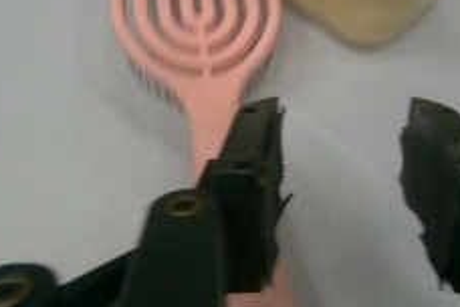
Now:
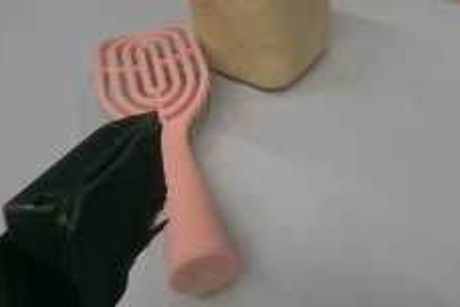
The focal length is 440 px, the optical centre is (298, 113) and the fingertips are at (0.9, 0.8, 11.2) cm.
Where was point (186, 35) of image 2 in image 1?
out of view
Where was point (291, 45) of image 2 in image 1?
out of view
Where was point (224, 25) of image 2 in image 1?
out of view
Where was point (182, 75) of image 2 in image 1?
[240, 3]
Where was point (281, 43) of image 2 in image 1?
out of view
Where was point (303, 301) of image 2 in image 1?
out of view
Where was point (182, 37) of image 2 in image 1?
out of view
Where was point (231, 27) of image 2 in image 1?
out of view
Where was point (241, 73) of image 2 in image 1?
[320, 12]
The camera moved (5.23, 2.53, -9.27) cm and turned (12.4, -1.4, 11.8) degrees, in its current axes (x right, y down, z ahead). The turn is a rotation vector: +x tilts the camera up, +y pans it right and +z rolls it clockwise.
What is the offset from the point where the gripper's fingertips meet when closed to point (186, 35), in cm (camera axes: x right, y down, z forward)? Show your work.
In image 1: out of view, so can't triangulate
Depth by eye ≈ 32.2 cm
Right of the camera = (x − centre x) × depth ÷ focal length = (186 − 298) × 32.2 ÷ 440 = -8.2 cm
Down from the camera = (y − centre y) × depth ÷ focal length = (35 − 113) × 32.2 ÷ 440 = -5.7 cm
Offset = (right, down, depth) − fingertips = (-8.2, -5.7, 32.2) − (0.9, 0.8, 11.2) = (-9.1, -6.5, 21.0) cm
Would the fingertips close on that exact spot? no
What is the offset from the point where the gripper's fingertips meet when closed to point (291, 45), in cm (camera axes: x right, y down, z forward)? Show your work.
In image 1: out of view, so can't triangulate
Depth by eye ≈ 29.8 cm
Right of the camera = (x − centre x) × depth ÷ focal length = (291 − 298) × 29.8 ÷ 440 = -0.5 cm
Down from the camera = (y − centre y) × depth ÷ focal length = (45 − 113) × 29.8 ÷ 440 = -4.6 cm
Offset = (right, down, depth) − fingertips = (-0.5, -4.6, 29.8) − (0.9, 0.8, 11.2) = (-1.4, -5.4, 18.6) cm
Would the fingertips close on that exact spot? no
